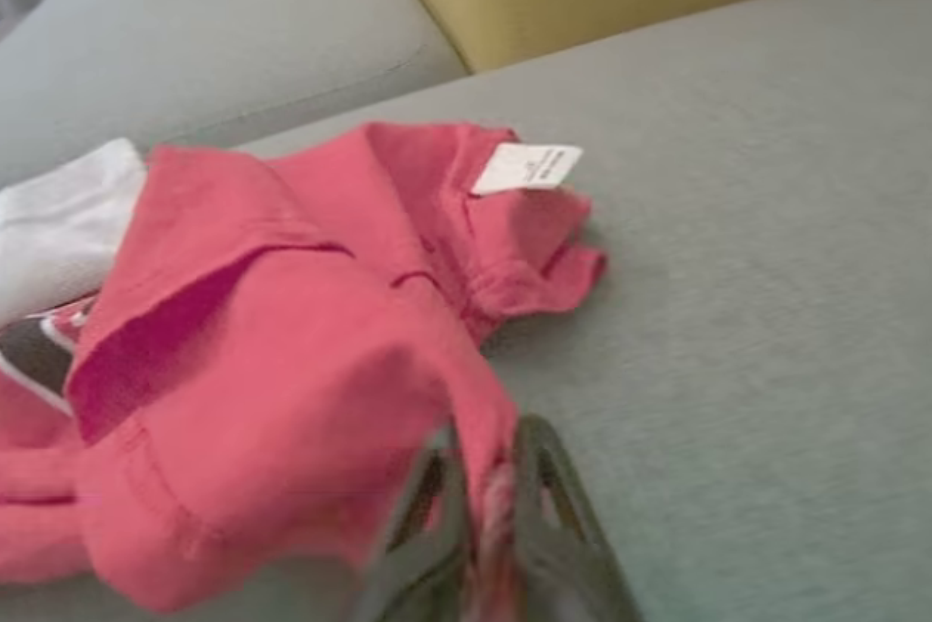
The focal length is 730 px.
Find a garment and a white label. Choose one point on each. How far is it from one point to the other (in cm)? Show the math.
Garment: pixel (161, 439), depth ~ 13.5 cm
White label: pixel (529, 166), depth ~ 22.2 cm
Difference across the image ~ 10.1 cm
Depth difference = 22.2 - 13.5 = 8.7 cm
Straight-line distance = sqrt(difference across the image**2 + depth difference**2) = sqrt(10.1**2 + 8.7**2) = 13.3 cm
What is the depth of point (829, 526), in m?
0.17
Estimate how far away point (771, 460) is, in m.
0.19
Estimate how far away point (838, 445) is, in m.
0.18
